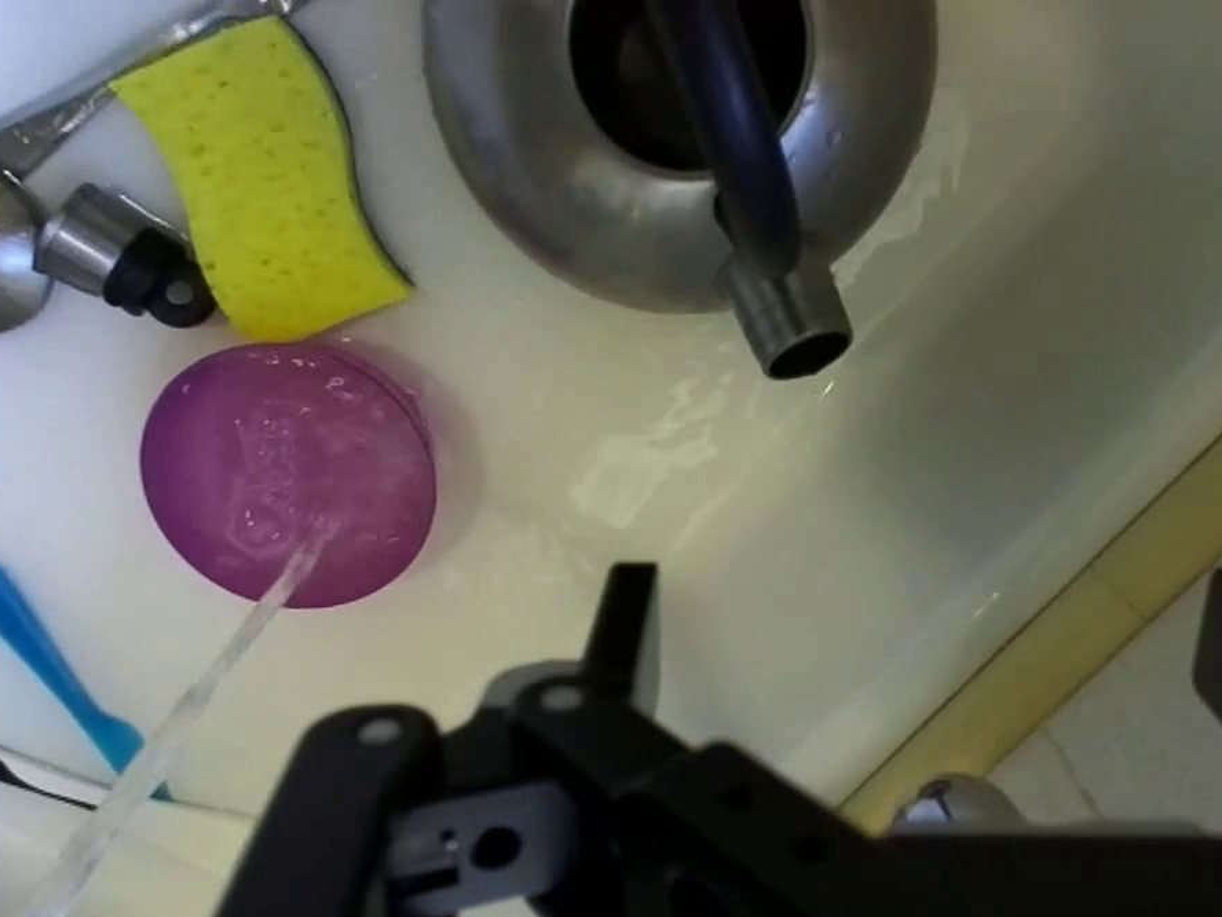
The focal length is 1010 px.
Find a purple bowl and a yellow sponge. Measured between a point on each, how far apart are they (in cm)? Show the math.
Purple bowl: pixel (285, 435), depth ≈ 41.8 cm
Yellow sponge: pixel (237, 108), depth ≈ 39.6 cm
Difference across the image ≈ 12.7 cm
Depth difference = 41.8 - 39.6 = 2.2 cm
Distance = √(difference across the image² + depth difference²) = √(12.7² + 2.2²) = 12.9 cm
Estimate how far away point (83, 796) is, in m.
0.516
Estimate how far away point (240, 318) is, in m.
0.427
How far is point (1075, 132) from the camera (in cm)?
43.2
